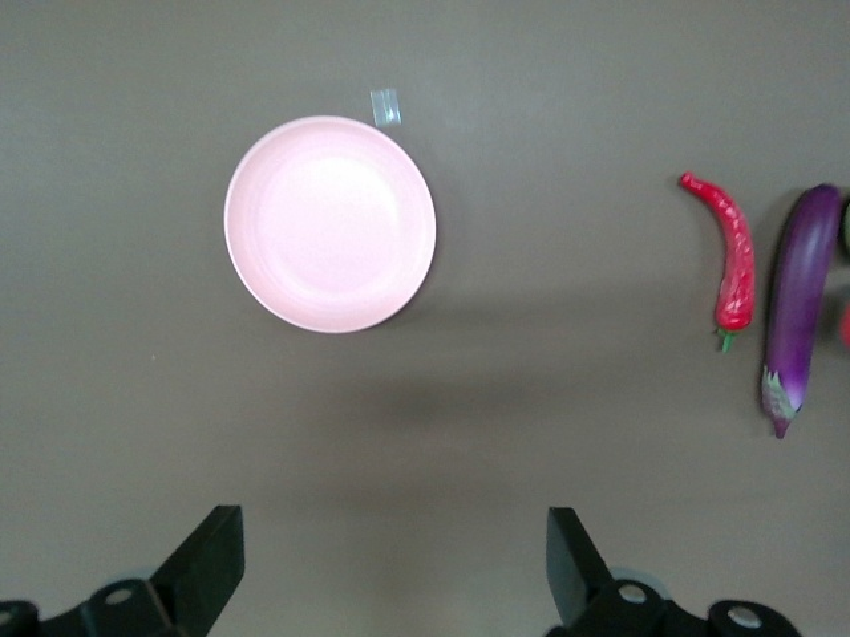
- Tool tip up/down in camera frame to the small blank tag at pixel (385, 100): Up
- Tool tip up/down in camera frame to the plate at pixel (332, 224): Up
- the small blank tag at pixel (385, 100) side relative to gripper (left/right): Left
